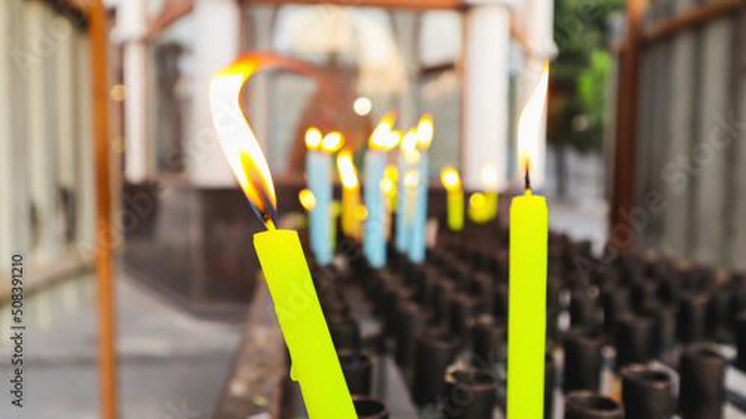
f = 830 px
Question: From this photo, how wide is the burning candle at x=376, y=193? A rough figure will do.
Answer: Approximately 0.02 m

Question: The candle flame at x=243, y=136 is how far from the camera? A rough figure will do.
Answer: Approximately 0.40 m

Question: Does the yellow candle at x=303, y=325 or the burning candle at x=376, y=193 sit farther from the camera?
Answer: The burning candle

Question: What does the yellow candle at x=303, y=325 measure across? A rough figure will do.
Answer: Approximately 0.02 m

